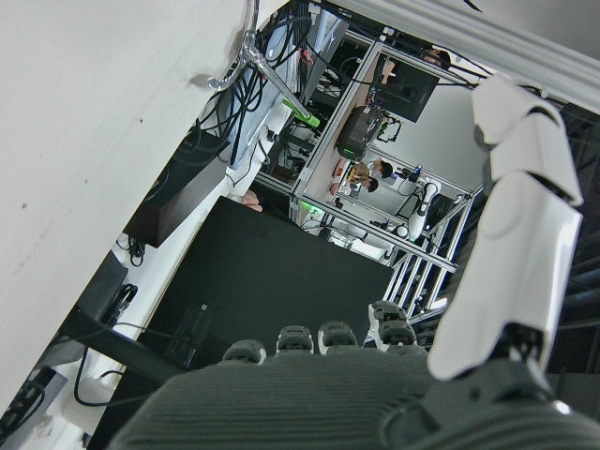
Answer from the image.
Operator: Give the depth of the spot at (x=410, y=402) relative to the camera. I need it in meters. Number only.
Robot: 0.093
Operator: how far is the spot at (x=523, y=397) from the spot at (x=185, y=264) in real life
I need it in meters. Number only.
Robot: 0.666
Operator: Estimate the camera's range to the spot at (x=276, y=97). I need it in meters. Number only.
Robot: 1.069
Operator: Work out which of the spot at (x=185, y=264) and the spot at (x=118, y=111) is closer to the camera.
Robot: spot at (x=118, y=111)
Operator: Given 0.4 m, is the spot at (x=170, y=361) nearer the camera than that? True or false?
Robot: False.
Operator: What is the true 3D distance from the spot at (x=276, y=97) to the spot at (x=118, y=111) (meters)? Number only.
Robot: 0.699
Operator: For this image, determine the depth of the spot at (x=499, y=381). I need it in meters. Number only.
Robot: 0.078
